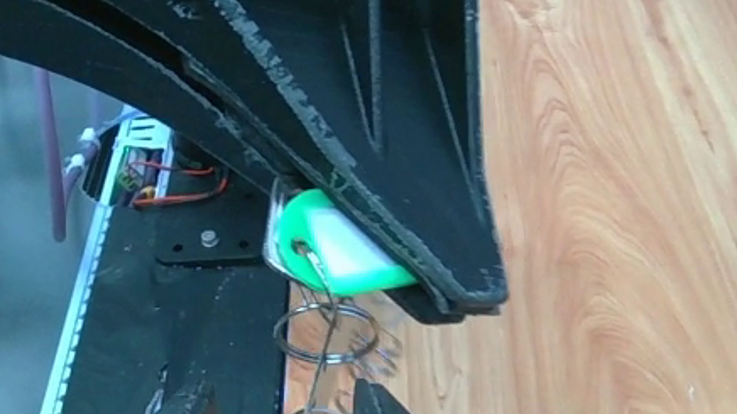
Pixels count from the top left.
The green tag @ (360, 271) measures 1.5 cm across.
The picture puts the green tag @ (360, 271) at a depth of 14.4 cm.
